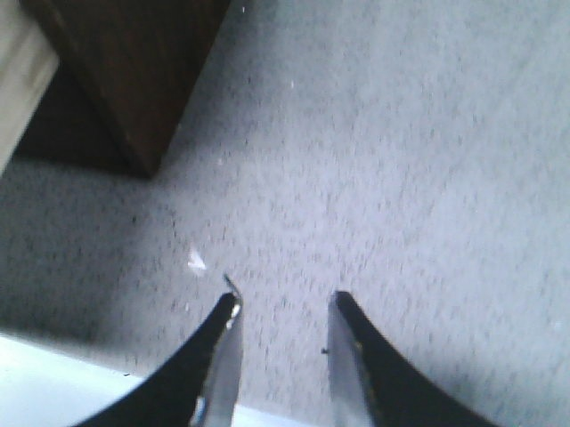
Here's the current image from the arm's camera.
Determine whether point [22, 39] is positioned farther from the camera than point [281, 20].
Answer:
no
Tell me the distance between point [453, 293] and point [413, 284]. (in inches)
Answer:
1.0
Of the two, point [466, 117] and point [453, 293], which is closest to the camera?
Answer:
point [453, 293]
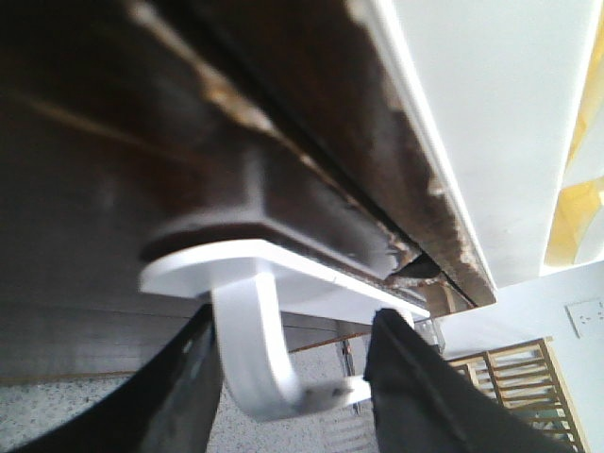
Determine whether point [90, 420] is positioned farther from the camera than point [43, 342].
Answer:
no
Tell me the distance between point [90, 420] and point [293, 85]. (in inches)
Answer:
2.1
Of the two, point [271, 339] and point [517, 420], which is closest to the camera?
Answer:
point [517, 420]
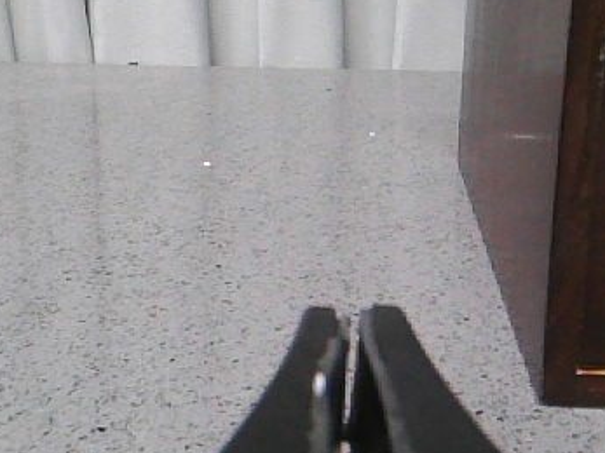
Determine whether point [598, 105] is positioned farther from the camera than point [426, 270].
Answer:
no
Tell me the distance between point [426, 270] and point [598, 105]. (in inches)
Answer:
6.1
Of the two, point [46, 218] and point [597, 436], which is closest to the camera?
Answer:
point [597, 436]
